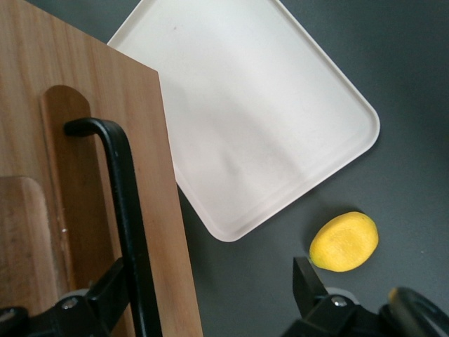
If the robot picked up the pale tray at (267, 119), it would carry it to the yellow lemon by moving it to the right in the frame.
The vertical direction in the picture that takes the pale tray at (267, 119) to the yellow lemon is down.
